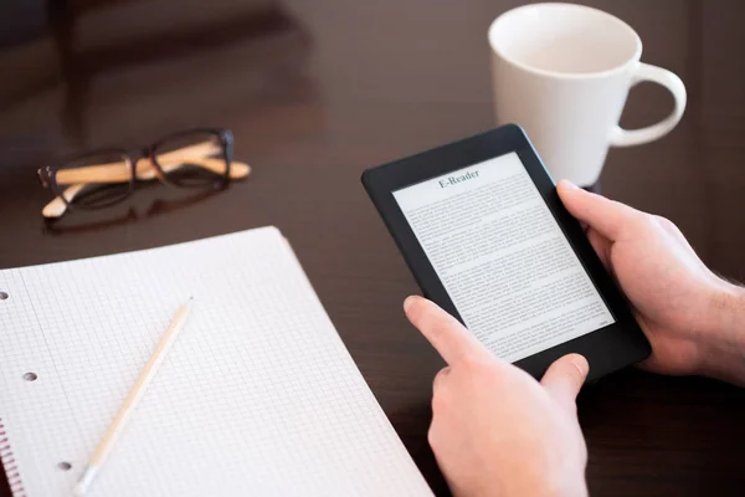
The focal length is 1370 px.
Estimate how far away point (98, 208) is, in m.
0.883
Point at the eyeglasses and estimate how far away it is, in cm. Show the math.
Location: (142, 167)
Edges: (45, 186), (231, 152)
Apparent span = √((231 - 45)² + (186 - 152)²) = 189 px
Physical span ≈ 12.5 cm
Distance = focal length × physical span / apparent span = 1370 × 12.5 / 189 = 90.6 cm
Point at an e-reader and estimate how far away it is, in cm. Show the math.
Location: (504, 254)
Edges: (407, 157), (626, 365)
Apparent span = √((626 - 407)² + (365 - 157)²) = 302 px
Physical span ≈ 16.9 cm
Distance = focal length × physical span / apparent span = 1370 × 16.9 / 302 = 76.7 cm
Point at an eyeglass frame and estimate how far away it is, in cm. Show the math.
Location: (133, 160)
Edges: (41, 183), (232, 145)
Apparent span = √((232 - 41)² + (183 - 145)²) = 195 px
Physical span ≈ 12.8 cm
Distance = focal length × physical span / apparent span = 1370 × 12.8 / 195 = 89.9 cm
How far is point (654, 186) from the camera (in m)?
0.891
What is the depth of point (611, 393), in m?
0.757
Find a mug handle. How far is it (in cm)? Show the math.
Location: (664, 123)
Edges: (631, 145), (672, 72)
Apparent span = √((672 - 631)² + (145 - 72)²) = 84 px
Physical span ≈ 5.3 cm
Distance = focal length × physical span / apparent span = 1370 × 5.3 / 84 = 86.4 cm
